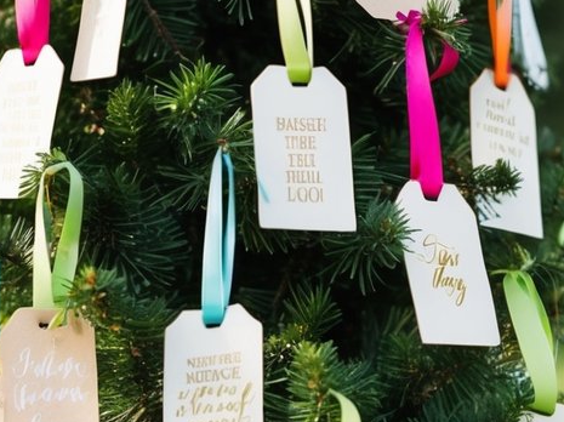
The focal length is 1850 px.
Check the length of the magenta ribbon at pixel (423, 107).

around 0.10 meters

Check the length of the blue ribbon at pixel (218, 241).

around 0.09 meters

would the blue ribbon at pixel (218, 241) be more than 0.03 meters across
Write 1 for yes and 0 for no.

0

